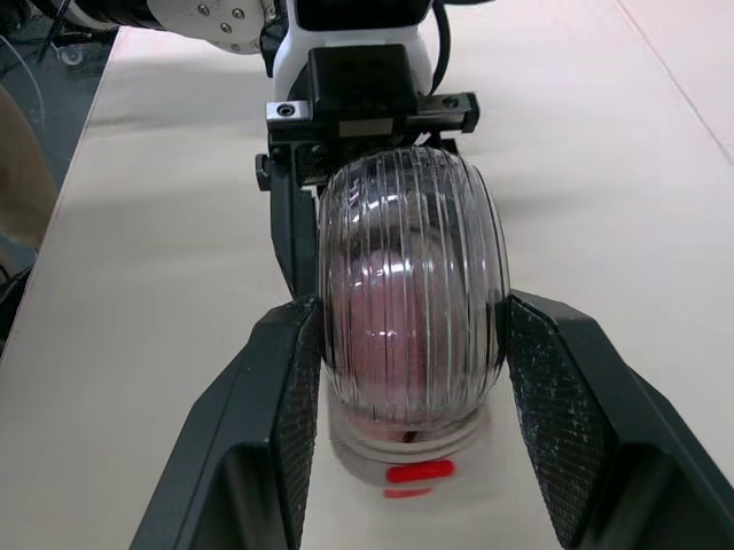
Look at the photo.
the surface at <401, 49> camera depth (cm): 16
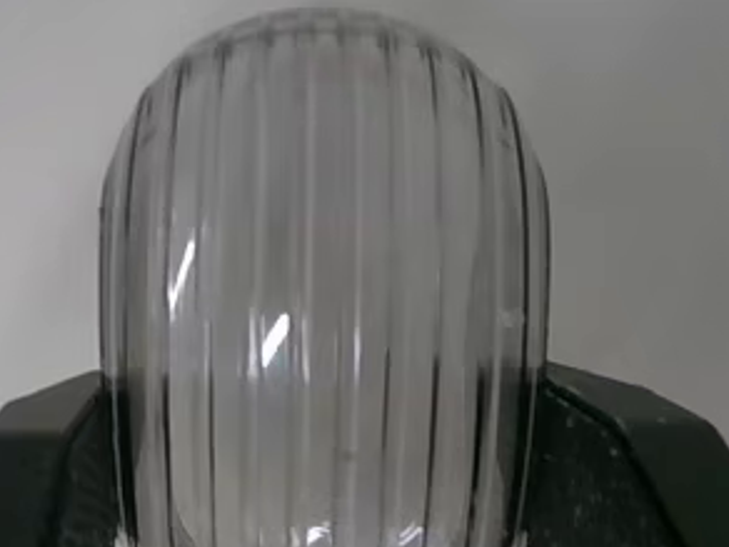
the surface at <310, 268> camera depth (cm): 9
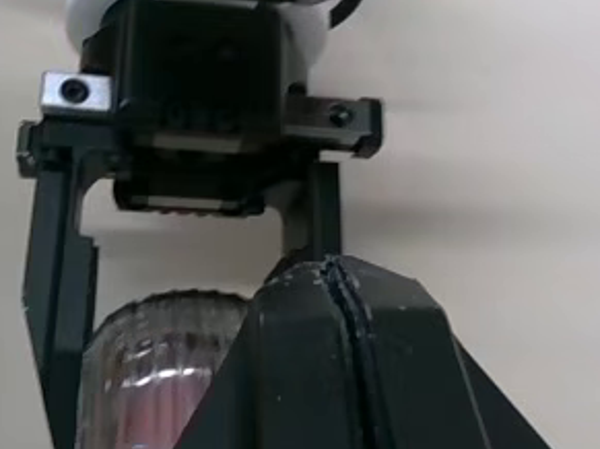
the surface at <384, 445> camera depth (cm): 6
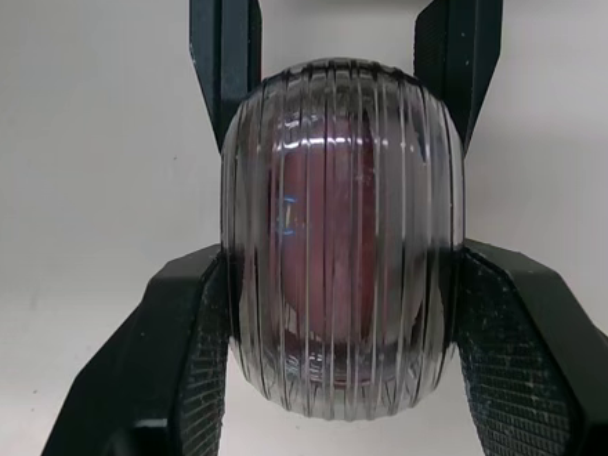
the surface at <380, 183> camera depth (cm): 8
